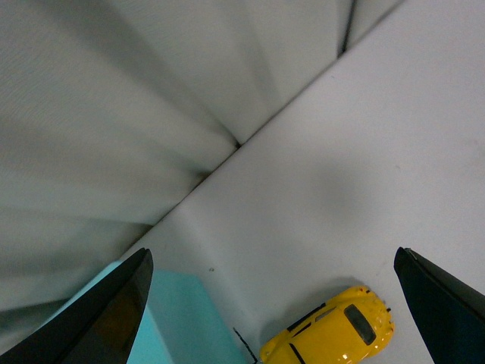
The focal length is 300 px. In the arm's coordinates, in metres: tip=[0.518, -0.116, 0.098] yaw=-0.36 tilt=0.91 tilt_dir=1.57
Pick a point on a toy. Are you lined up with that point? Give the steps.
Toy: pixel (333, 334)
Where the gripper would land if it went straight down: (332, 270)
Offset right in the image ≈ 0.001 m
Offset up in the image ≈ -0.043 m
Image right, in the arm's axes = (cos(yaw), sin(yaw)) = (cos(-0.36), sin(-0.36)) = (0.936, -0.352)
Image up, in the arm's axes = (-sin(yaw), cos(yaw)) = (0.352, 0.936)
Move = offset right * image right + offset up * image up = 0.001 * (0.936, -0.352) + (-0.043) * (0.352, 0.936) = (-0.014, -0.041) m
New position = tip + move = (0.518, -0.116) + (-0.014, -0.041) = (0.504, -0.157) m
Length of the move = sqrt((-0.014)^2 + (-0.041)^2) = 0.043 m
Lined up (within 0.02 m)? 0.043 >= 0.02, so no
